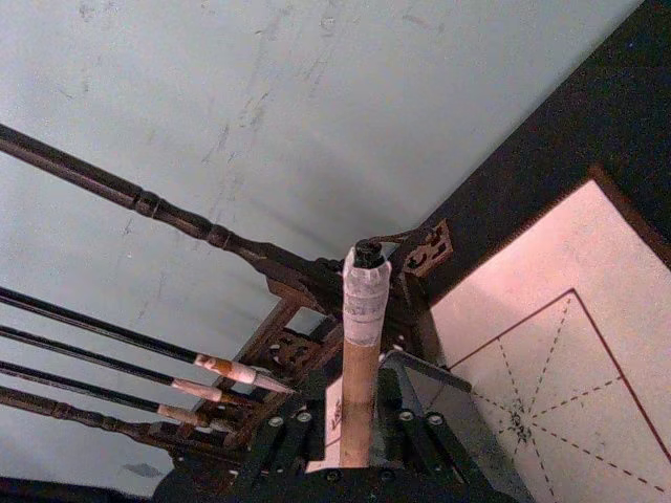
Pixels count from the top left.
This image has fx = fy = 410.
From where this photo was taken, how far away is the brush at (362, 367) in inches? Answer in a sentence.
From the lens, the brush at (362, 367) is about 5.7 inches away.
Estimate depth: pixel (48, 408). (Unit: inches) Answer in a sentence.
Measured from the camera, pixel (48, 408) is 13.5 inches away.
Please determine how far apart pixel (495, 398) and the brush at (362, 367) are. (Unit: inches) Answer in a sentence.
Going straight from pixel (495, 398) to the brush at (362, 367) covers 4.7 inches.
